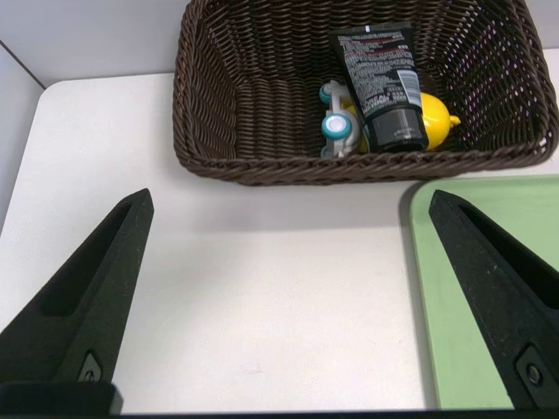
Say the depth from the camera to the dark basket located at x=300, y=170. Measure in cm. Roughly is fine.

Roughly 29 cm.

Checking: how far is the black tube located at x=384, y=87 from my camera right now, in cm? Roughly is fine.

Roughly 31 cm.

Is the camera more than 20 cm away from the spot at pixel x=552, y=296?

No.

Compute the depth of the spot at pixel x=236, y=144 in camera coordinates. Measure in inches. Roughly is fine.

Roughly 16 in.

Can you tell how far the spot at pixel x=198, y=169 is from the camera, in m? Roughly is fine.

Roughly 0.29 m.

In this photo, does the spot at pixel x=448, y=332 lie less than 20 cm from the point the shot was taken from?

No.

